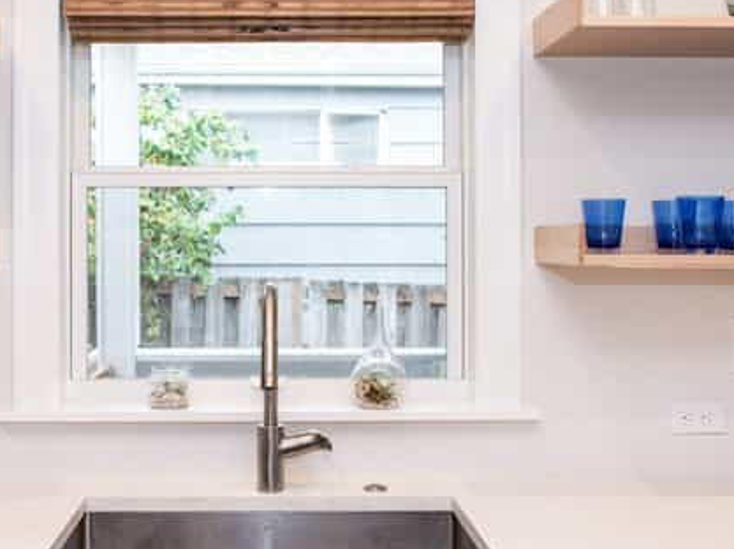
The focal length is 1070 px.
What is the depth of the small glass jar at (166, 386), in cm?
233.8
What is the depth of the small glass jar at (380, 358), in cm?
235.0
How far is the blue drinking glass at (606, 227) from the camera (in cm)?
206.2
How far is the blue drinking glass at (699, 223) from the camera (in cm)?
205.3
